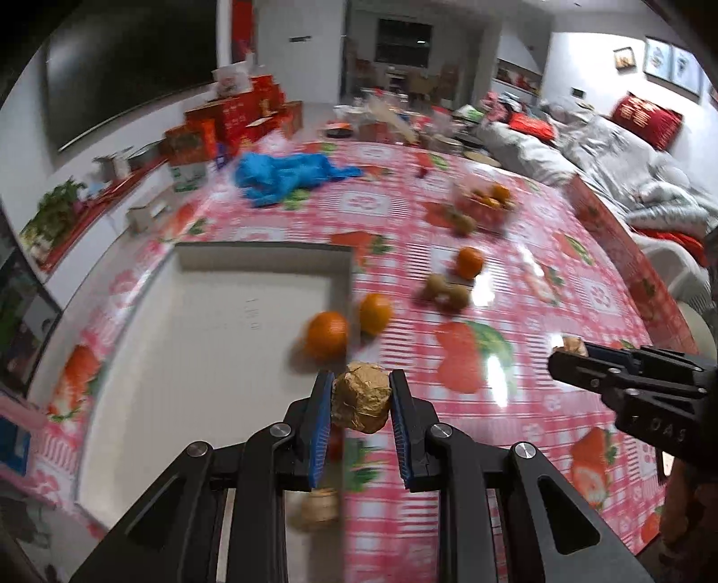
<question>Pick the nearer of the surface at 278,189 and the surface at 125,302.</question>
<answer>surface at 125,302</answer>
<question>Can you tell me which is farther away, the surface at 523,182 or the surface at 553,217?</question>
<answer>surface at 523,182</answer>
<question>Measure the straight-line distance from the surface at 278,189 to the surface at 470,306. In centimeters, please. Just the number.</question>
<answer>31.6</answer>
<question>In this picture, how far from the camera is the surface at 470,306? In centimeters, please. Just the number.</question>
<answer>27.5</answer>
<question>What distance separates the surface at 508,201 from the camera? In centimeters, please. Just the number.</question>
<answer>37.0</answer>
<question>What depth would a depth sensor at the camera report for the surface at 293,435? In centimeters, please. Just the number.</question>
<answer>7.6</answer>
